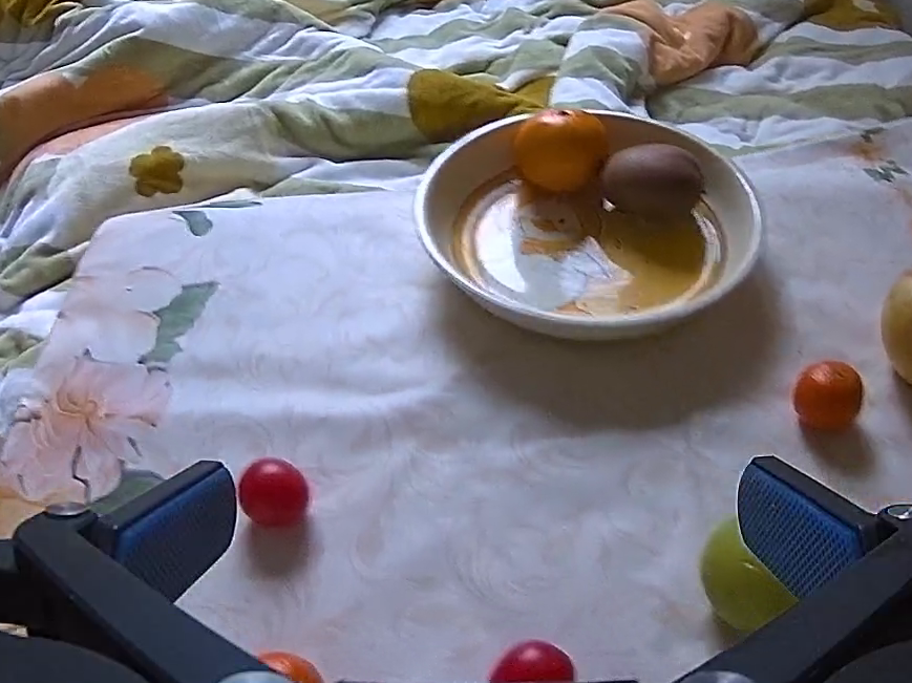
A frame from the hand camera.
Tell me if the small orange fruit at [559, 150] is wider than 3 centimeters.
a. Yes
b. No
a

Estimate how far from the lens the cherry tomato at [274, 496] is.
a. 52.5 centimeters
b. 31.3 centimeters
b

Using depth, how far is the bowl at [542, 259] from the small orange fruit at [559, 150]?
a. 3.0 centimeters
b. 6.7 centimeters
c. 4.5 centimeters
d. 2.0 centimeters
b

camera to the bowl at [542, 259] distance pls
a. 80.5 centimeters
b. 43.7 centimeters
b

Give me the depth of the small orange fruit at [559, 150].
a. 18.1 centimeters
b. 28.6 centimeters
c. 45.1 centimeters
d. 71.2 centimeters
c

